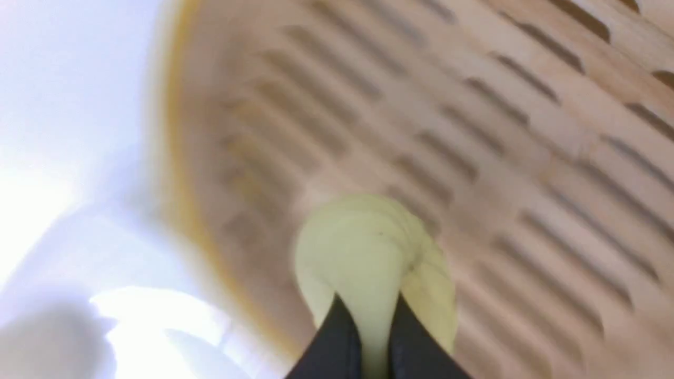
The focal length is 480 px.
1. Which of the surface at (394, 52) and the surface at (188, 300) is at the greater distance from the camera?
The surface at (188, 300) is deeper.
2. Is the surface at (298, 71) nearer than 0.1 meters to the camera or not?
no
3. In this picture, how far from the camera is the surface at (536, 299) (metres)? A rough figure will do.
Estimated at 0.18 meters.
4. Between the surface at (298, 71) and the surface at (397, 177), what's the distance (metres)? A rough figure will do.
My estimate is 0.06 meters.
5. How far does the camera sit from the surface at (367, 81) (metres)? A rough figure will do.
Around 0.20 meters.
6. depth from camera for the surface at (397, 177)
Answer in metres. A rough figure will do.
That's 0.20 meters.
